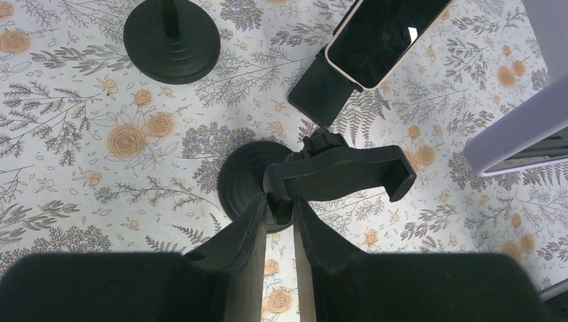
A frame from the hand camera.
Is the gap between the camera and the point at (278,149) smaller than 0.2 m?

No

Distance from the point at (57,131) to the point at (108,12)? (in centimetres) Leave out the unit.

15.6

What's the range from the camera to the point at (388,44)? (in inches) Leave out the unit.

12.1

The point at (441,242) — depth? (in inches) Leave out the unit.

16.1

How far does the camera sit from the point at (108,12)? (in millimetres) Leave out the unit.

346

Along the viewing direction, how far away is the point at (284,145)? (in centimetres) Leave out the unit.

36.2

